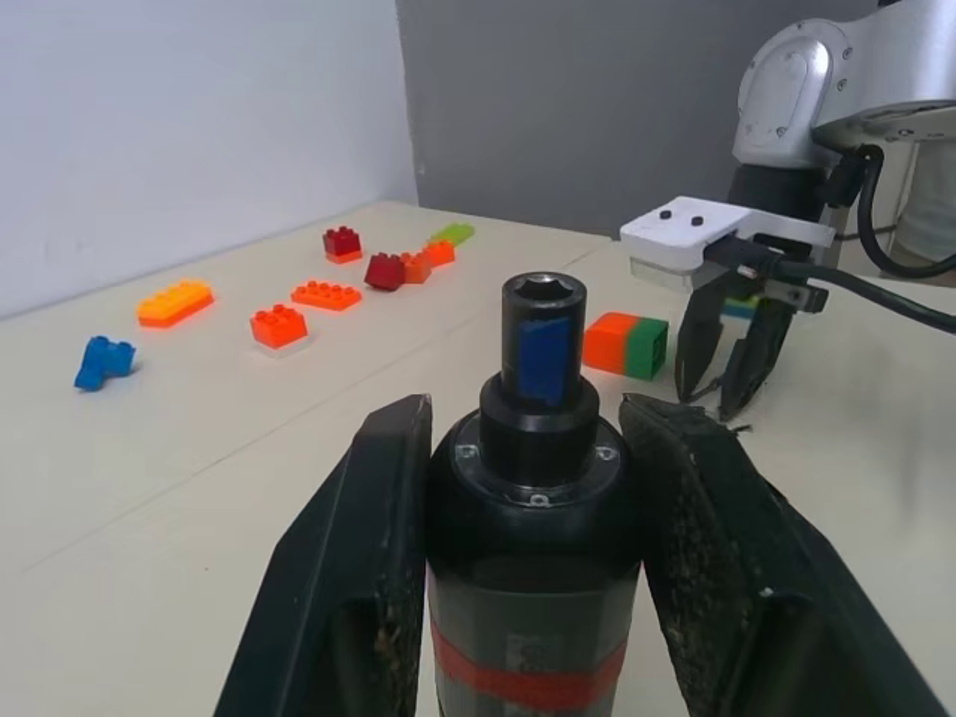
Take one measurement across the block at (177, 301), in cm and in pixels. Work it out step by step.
Real span ~ 6.9 cm
Endpoints: (139, 323), (206, 286)
Span in the image = sqrt((206 - 139)**2 + (323 - 286)**2) = 77 px
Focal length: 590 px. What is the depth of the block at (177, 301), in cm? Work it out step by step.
Distance = focal length * real span / span in the image = 590 * 6.9 / 77 = 52.9 cm
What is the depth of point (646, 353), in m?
0.376
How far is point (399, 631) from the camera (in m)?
0.063
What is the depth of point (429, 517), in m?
0.084
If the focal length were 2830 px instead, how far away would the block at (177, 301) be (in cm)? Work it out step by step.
Distance = focal length * real span / span in the image = 2830 * 6.9 / 77 = 253.6 cm
